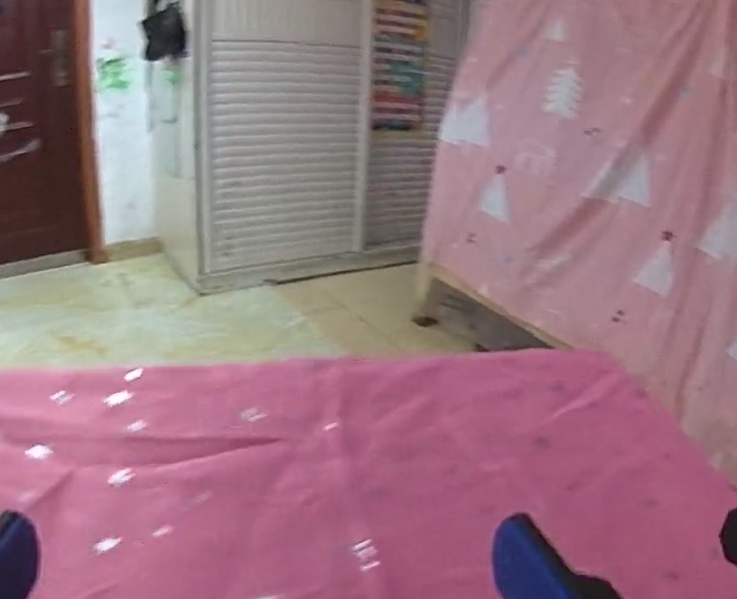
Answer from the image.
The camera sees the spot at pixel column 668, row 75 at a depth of 52 in.
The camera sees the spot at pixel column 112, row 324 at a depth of 76 in.
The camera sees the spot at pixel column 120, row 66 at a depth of 87 in.
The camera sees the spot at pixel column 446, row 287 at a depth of 84 in.
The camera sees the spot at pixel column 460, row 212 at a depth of 76 in.
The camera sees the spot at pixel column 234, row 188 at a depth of 84 in.
